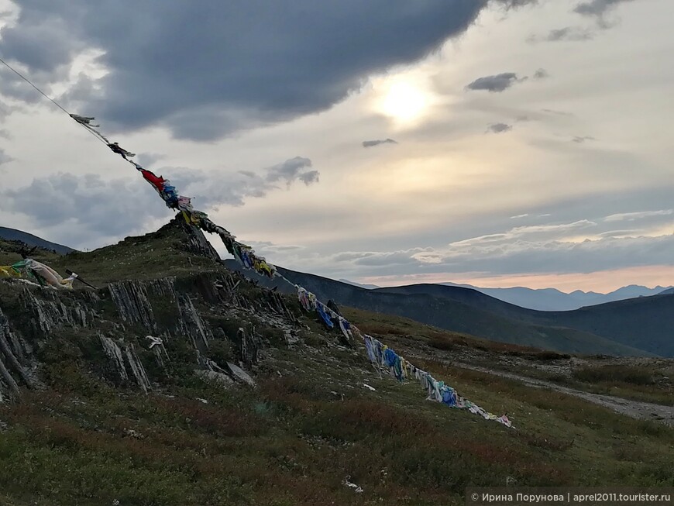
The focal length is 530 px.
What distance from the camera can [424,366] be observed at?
4138 centimetres

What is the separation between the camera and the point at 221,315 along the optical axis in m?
28.5

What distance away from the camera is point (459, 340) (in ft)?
234

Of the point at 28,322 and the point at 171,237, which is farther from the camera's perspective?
the point at 171,237

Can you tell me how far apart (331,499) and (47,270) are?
16.7 m

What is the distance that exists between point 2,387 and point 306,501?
9593 mm

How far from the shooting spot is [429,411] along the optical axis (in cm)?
2453

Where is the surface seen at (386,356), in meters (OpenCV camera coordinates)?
(2.32, 4.82, 24.80)

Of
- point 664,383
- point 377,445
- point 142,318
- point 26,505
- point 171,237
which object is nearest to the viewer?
point 26,505

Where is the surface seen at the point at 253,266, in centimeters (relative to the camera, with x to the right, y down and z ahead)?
(-416, 70, 2666)

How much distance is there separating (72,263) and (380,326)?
45893mm

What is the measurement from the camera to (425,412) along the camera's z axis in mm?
24000

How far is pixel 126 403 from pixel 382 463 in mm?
8607

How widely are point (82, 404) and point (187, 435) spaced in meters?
3.45

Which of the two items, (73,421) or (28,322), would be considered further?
(28,322)

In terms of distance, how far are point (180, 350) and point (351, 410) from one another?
7714mm

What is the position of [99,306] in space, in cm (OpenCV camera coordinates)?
(-1029, 232, 2312)

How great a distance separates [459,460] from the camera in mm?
17906

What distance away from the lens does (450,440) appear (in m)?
19.8

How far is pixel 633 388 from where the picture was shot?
158ft

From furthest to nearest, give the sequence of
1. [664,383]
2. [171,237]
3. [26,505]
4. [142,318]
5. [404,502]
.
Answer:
[664,383], [171,237], [142,318], [404,502], [26,505]

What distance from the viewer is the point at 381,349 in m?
24.8

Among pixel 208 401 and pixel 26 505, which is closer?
pixel 26 505
